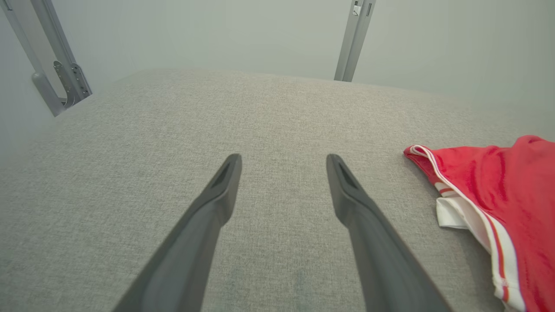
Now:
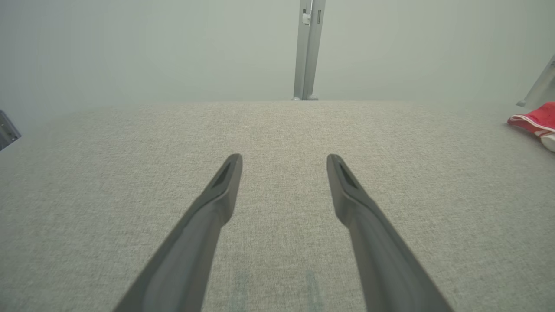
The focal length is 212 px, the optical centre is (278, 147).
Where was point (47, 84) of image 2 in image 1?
[120, 48]
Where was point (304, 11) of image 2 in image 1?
[356, 3]
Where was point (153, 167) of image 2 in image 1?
[233, 109]
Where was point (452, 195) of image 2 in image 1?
hidden
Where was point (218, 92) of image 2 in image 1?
[265, 71]
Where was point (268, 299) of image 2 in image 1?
[327, 193]
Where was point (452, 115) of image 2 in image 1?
[487, 109]
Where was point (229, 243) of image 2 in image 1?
[297, 159]
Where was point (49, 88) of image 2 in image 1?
[121, 51]
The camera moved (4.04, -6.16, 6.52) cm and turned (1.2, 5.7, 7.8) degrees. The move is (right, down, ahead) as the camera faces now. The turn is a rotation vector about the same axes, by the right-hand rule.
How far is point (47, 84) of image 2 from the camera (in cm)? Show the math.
In image 1: (120, 48)
Lens distortion: too large to triangulate
Depth by eye ≈ 61.5 cm
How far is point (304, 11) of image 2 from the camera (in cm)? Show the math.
In image 1: (356, 3)
Lens distortion: small
With the camera's turn undone = (356, 3) rotated by (-1.2, -5.7, -7.8) degrees = (313, 6)
Parallax in x = 313 - 304 = 9 px, too small to triangulate
Depth by eye ≈ 59.7 cm
